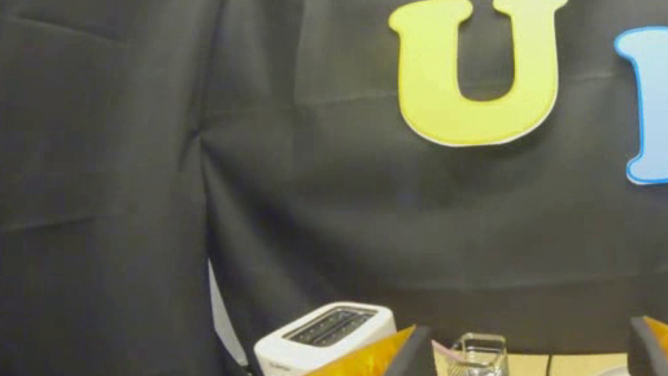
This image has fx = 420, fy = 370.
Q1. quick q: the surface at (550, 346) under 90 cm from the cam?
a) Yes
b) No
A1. a

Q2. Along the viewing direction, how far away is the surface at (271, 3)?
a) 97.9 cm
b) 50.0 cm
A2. a

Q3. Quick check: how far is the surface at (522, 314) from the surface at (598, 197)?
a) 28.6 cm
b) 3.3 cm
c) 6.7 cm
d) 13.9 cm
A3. a

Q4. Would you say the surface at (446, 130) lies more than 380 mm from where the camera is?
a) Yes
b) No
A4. a

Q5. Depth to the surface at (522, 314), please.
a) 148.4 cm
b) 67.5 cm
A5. b

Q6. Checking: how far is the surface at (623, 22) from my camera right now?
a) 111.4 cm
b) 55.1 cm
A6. b

